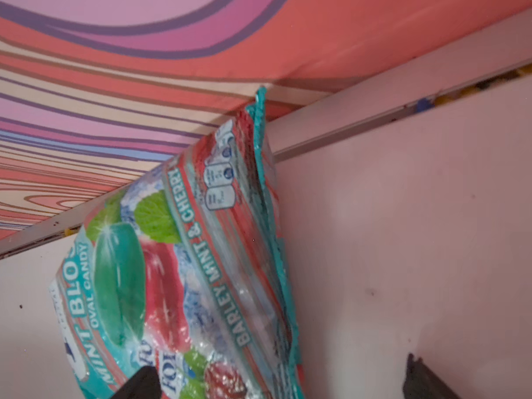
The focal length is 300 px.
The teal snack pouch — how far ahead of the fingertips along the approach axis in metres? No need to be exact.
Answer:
The forward distance from the fingertips along the gripper's pointing direction to the teal snack pouch is 0.03 m.
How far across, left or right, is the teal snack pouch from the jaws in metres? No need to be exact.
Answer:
The side offset from the fingertips to the teal snack pouch works out to 0.04 m to the left.
